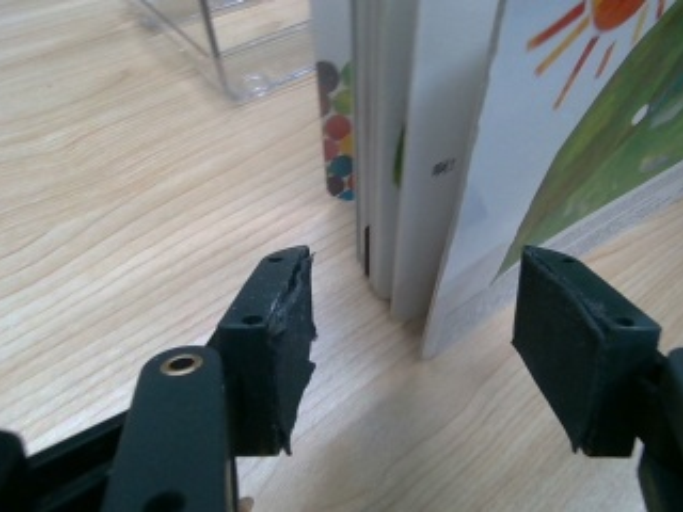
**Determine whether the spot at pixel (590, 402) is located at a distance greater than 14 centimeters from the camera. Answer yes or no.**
no

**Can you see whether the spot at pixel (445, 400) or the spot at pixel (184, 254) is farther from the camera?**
the spot at pixel (184, 254)

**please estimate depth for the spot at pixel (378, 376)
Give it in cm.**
13.6 centimeters

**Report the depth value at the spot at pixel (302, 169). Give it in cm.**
19.4 centimeters

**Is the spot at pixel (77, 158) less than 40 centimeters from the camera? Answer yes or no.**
yes

